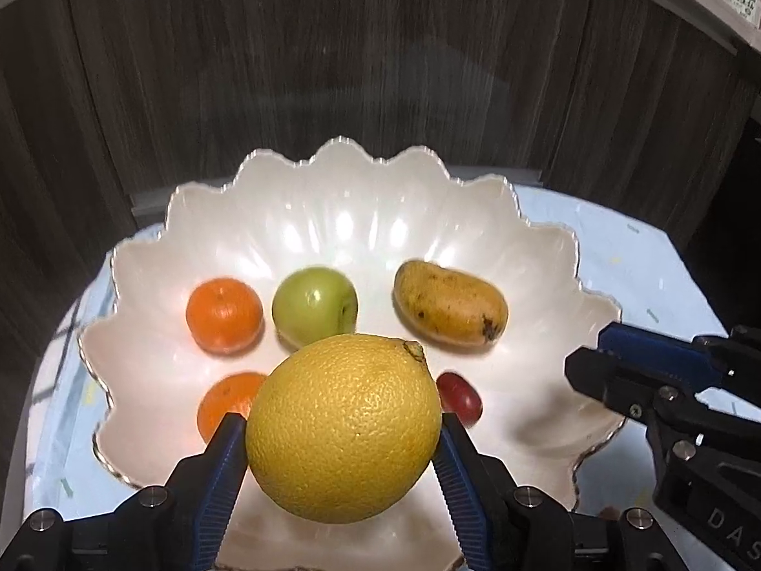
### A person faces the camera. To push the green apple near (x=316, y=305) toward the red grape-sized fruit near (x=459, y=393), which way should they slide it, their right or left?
Left

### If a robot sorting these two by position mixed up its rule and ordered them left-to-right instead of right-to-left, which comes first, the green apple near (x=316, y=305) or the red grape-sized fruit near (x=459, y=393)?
The green apple

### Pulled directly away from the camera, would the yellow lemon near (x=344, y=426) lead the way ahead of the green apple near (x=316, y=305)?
No

